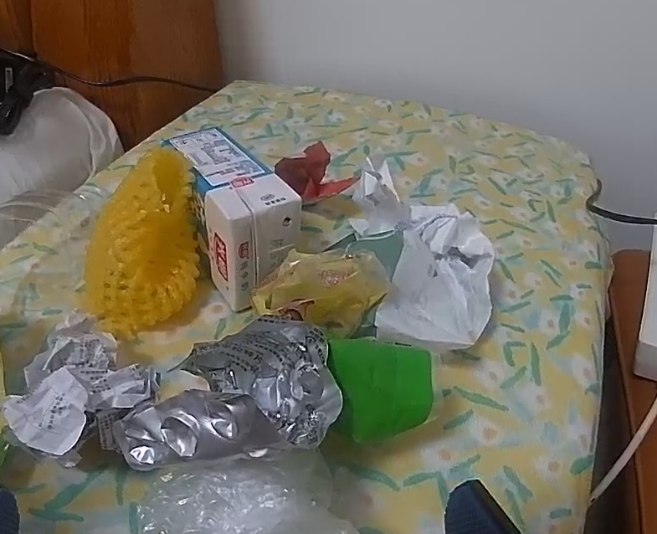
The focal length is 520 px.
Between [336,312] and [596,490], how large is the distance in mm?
236

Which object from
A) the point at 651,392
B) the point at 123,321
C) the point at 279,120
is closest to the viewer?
the point at 123,321

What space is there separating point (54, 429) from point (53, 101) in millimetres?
368

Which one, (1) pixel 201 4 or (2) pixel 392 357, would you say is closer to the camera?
(2) pixel 392 357

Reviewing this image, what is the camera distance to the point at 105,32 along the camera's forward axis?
425 millimetres

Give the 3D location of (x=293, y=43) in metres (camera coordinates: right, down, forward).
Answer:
(-0.030, -0.255, 0.551)

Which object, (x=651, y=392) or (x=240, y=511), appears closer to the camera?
(x=240, y=511)

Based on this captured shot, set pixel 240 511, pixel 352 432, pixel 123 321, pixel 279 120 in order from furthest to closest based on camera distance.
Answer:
pixel 279 120, pixel 123 321, pixel 352 432, pixel 240 511

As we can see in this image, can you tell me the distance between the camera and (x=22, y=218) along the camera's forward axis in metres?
0.358

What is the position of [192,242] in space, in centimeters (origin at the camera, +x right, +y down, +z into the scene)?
(-7.4, -1.4, 27.8)

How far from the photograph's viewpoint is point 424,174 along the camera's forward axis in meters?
0.406

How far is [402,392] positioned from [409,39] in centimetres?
43.4

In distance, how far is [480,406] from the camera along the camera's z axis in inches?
9.43

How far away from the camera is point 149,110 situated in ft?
1.574

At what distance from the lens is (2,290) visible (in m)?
0.286

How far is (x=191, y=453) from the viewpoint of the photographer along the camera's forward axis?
0.157 meters

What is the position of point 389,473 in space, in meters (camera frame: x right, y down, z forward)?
(0.029, 0.088, 0.211)

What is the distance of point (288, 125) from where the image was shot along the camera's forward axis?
1.525 ft

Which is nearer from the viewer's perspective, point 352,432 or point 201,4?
point 352,432

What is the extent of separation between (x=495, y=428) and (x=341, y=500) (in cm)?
8.4

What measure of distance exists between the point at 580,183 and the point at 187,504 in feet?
1.334

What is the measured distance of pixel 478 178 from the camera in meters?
0.407

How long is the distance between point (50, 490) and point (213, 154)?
0.658 feet
